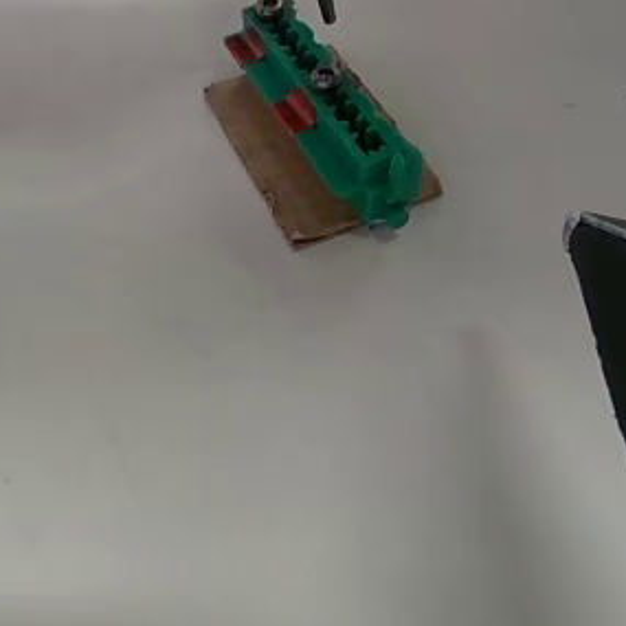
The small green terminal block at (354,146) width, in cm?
1.4
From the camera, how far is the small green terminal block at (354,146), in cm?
13.9
